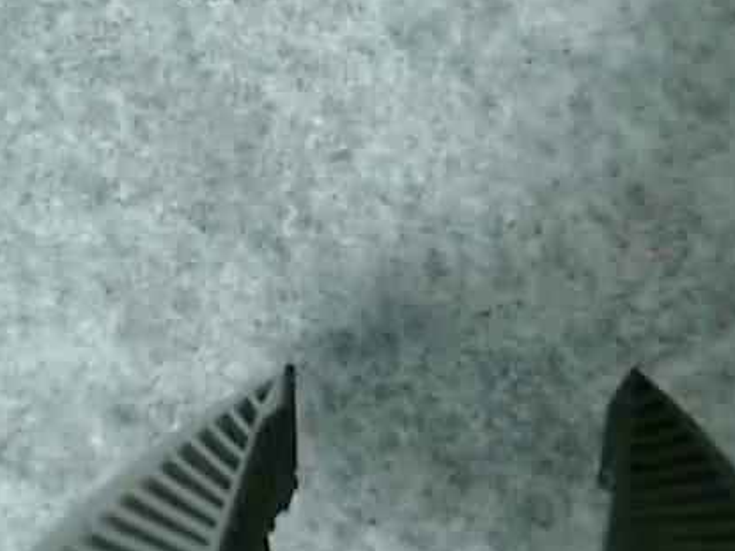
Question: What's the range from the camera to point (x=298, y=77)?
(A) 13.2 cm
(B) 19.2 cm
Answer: (A)

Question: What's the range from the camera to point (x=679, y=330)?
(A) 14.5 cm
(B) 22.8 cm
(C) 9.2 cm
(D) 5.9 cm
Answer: (A)

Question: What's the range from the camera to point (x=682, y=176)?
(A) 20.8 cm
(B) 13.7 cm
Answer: (B)

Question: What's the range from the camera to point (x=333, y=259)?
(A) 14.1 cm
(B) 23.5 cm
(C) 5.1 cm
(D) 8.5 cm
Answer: (A)

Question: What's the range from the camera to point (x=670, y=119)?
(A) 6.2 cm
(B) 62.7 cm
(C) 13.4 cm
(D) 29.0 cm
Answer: (C)

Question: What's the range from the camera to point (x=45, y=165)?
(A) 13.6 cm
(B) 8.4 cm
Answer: (A)

